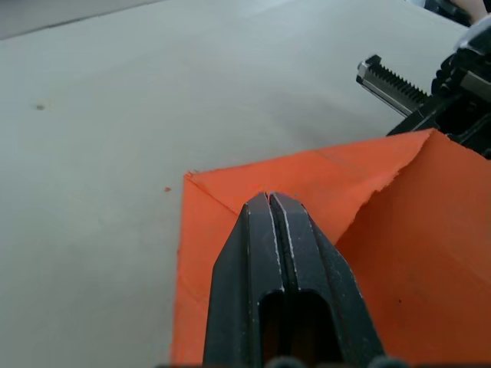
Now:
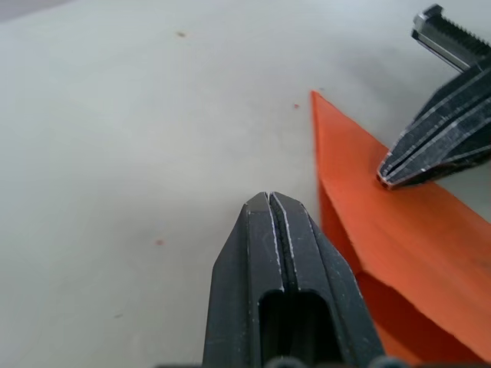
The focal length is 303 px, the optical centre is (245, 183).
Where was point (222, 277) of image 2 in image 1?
on the gripper
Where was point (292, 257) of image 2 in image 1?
on the gripper
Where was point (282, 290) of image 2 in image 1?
on the gripper
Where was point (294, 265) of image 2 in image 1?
on the gripper
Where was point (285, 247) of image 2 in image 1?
on the gripper
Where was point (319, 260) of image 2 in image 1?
on the gripper
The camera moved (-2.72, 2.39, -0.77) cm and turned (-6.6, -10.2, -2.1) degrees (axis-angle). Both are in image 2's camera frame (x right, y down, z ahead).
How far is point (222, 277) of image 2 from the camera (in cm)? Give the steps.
In image 1: it moves with the camera, so can't triangulate
Depth by eye ≈ 6.2 cm
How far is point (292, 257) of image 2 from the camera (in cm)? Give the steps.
In image 1: it moves with the camera, so can't triangulate
Depth by eye ≈ 6.3 cm
